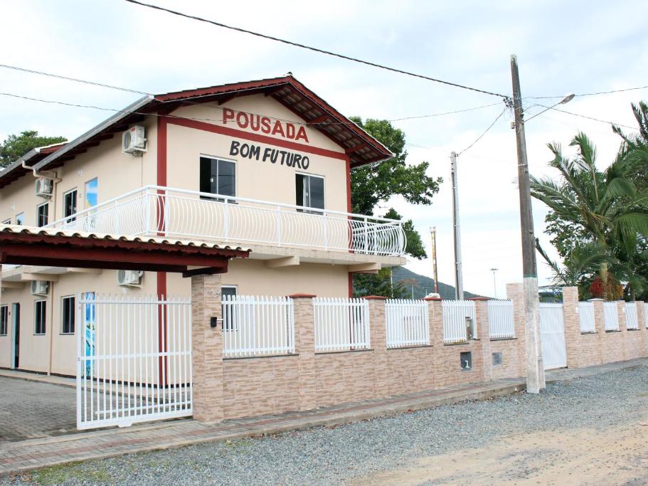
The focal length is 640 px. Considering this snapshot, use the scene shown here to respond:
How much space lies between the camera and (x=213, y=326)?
10.6 metres

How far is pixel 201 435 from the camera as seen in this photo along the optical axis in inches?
372

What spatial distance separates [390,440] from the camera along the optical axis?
31.7ft

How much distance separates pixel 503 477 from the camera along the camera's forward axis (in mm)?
7056

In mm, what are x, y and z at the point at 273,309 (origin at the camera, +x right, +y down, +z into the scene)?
(-930, 1229, 11750)

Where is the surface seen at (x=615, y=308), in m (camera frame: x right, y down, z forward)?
(10.12, 2.27, 22.27)

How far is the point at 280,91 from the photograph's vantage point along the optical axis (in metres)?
18.4

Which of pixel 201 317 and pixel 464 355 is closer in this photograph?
pixel 201 317

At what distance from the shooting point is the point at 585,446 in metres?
8.73

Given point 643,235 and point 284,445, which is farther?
point 643,235

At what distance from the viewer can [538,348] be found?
48.2 ft

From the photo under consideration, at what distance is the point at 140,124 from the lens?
16149mm

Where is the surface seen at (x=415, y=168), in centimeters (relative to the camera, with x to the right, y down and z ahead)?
(469, -378, 3273)

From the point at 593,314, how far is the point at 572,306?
1.76 meters

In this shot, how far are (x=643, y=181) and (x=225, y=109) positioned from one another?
16920 mm

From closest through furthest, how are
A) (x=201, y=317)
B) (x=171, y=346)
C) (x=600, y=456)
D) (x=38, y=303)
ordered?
1. (x=600, y=456)
2. (x=201, y=317)
3. (x=171, y=346)
4. (x=38, y=303)

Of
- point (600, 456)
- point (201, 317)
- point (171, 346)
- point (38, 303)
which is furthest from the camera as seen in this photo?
point (38, 303)

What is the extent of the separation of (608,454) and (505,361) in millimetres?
8988

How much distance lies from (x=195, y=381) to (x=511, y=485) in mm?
5686

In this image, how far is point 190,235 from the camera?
1490cm

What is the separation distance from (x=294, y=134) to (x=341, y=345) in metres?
8.20

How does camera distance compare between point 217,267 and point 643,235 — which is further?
point 643,235

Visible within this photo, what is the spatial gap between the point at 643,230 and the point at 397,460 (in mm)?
15953
